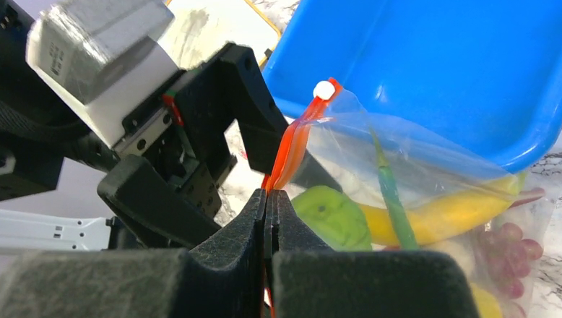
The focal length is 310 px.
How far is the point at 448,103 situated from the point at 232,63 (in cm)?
30.2

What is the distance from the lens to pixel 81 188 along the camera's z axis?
0.72 meters

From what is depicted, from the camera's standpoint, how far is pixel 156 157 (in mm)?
177

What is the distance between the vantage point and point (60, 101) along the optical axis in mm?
176

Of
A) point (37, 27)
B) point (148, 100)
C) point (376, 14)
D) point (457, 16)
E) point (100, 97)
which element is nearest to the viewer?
point (37, 27)

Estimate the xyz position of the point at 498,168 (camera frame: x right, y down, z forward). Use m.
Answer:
(0.151, 0.007, 0.214)

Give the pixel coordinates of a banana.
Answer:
(438, 215)

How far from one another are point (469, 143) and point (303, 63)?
0.23 meters

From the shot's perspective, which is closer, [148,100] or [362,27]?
[148,100]

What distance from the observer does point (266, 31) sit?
569mm

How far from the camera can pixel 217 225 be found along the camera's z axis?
6.64 inches

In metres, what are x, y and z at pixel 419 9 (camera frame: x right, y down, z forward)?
(0.198, -0.214, 0.439)

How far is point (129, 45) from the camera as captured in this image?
0.377 feet

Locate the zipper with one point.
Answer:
(295, 144)

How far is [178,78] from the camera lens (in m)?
0.17

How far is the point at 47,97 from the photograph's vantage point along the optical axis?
0.558ft

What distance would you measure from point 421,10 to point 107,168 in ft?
1.47

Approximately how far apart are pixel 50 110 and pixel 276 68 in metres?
0.27

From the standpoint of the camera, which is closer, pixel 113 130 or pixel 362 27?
pixel 113 130

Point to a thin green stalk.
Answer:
(391,190)
